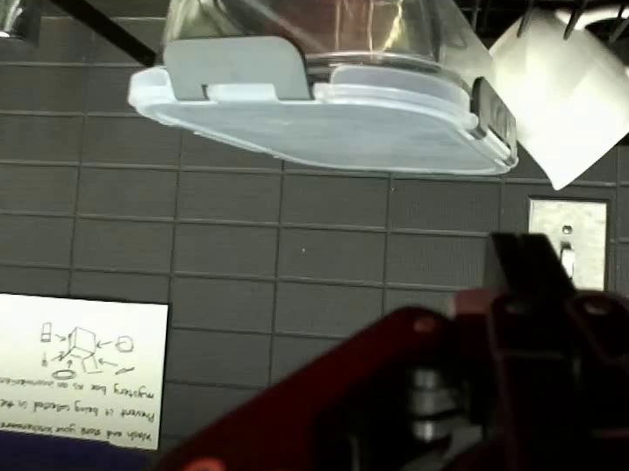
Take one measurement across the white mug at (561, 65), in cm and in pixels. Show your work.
Real size ≈ 9.1 cm
Edges: (527, 23), (620, 138)
Size in pixels = √((620 - 527)² + (138 - 23)²) = 148 px
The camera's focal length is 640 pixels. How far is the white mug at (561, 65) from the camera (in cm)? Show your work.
Depth = focal length · real size / size in pixels = 640 · 9.1 / 148 = 39.4 cm
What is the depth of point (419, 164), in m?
0.382
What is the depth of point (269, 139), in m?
0.335
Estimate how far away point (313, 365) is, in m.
0.106
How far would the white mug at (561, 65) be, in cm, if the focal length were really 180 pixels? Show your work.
Depth = focal length · real size / size in pixels = 180 · 9.1 / 148 = 11.1 cm
